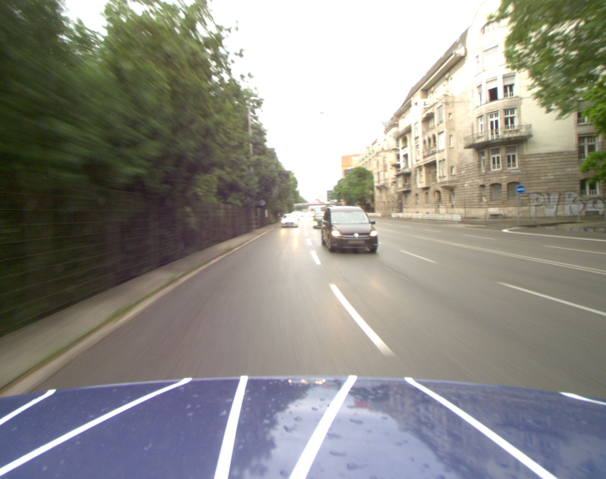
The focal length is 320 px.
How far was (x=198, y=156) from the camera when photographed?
8.60m

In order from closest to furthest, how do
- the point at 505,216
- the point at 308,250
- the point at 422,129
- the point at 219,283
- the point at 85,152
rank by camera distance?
the point at 85,152 < the point at 219,283 < the point at 308,250 < the point at 505,216 < the point at 422,129

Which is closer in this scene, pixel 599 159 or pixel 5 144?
pixel 5 144

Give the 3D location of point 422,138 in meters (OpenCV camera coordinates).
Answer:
(16.30, -14.58, 48.90)

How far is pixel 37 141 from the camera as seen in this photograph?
3.06 meters

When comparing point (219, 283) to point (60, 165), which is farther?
point (219, 283)

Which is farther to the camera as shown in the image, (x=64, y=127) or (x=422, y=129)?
(x=422, y=129)

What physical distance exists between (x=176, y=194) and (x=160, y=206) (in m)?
0.60

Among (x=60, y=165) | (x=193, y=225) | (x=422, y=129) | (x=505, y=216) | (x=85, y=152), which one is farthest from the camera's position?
(x=422, y=129)

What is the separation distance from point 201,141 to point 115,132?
4.02 m

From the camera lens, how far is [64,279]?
229 inches

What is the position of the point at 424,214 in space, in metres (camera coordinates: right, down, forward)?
(15.12, -3.45, 45.74)

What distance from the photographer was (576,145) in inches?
1331

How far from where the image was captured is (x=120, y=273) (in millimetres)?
7475

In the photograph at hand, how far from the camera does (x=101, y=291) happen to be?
6544 millimetres

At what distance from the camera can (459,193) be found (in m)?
41.8

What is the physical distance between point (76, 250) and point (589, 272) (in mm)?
12377

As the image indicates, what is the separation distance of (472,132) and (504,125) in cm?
365

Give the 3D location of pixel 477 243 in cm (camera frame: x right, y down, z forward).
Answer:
(793, 9, 1709)

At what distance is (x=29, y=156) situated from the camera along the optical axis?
315 cm

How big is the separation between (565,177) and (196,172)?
1436 inches

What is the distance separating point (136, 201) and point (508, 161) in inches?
1445

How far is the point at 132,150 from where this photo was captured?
5950 mm
